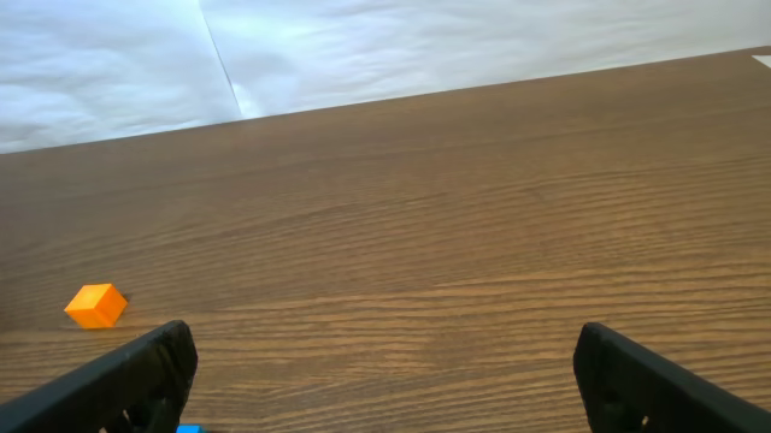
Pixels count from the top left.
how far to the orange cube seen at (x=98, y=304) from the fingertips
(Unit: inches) 12.6
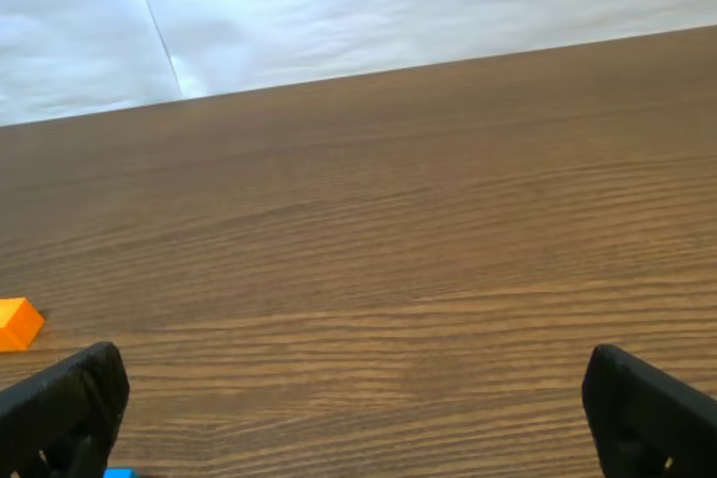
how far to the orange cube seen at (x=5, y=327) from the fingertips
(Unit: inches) 12.6
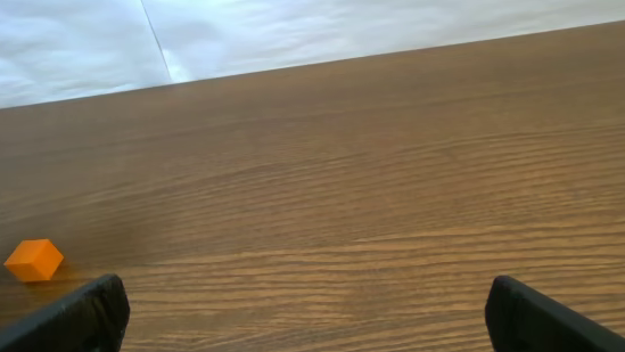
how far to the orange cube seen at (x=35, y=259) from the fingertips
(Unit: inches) 12.6
